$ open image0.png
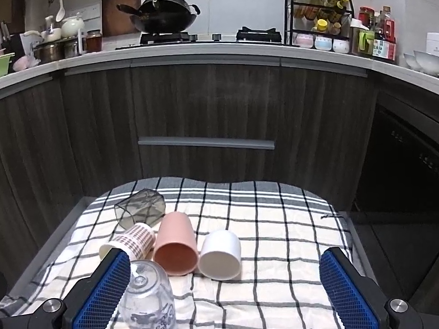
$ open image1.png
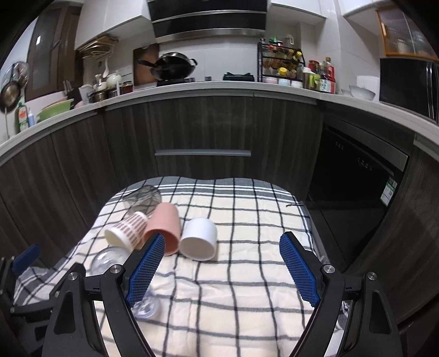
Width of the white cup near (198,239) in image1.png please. It's about 63 millimeters across.
